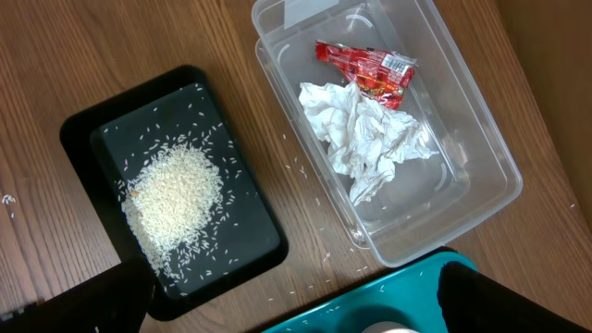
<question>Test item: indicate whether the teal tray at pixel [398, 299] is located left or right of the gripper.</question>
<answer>right</answer>
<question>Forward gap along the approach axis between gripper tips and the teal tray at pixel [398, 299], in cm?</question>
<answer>22 cm</answer>
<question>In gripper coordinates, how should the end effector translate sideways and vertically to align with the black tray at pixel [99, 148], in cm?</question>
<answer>26 cm to the left / 8 cm down</answer>
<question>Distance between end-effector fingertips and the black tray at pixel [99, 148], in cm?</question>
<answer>39 cm</answer>
